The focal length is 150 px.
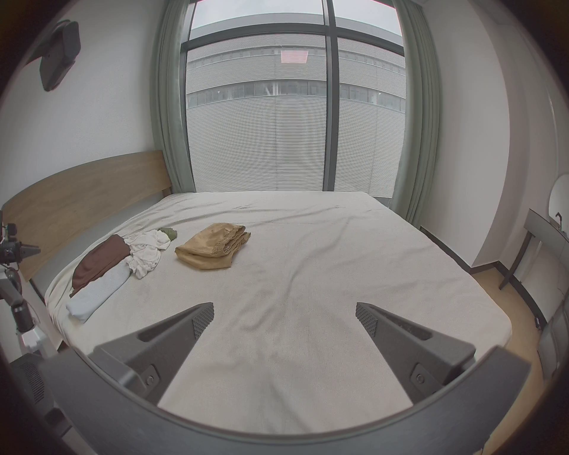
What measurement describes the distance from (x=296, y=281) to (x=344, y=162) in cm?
125.3

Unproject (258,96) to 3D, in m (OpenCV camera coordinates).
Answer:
(-0.222, -1.194, 1.117)

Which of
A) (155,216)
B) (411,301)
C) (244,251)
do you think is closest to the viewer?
(411,301)

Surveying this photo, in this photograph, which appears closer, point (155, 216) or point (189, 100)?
point (155, 216)

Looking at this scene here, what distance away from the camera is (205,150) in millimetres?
1316

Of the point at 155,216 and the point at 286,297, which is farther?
the point at 155,216

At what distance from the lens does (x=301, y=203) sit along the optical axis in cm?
101.5

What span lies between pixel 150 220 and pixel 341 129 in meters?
1.625

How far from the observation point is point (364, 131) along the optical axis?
1.131 meters

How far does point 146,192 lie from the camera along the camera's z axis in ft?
3.388

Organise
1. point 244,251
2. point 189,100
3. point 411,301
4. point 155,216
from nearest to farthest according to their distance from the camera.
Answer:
point 411,301 → point 244,251 → point 155,216 → point 189,100

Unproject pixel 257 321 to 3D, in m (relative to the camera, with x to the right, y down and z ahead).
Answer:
(-0.060, 0.214, 0.320)

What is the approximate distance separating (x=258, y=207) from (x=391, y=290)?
813 mm

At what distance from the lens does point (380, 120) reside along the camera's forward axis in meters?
1.063

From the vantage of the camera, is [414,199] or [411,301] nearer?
[411,301]

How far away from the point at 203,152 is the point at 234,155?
324 mm

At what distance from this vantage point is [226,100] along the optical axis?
3.681 ft

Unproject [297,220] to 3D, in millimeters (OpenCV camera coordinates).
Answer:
(75, -42, 786)

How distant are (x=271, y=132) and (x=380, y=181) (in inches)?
45.20

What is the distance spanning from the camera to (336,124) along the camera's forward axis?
110.6 centimetres

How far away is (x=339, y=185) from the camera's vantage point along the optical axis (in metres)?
1.381

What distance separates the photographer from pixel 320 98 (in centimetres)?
111.8

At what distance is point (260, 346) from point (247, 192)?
123.1cm
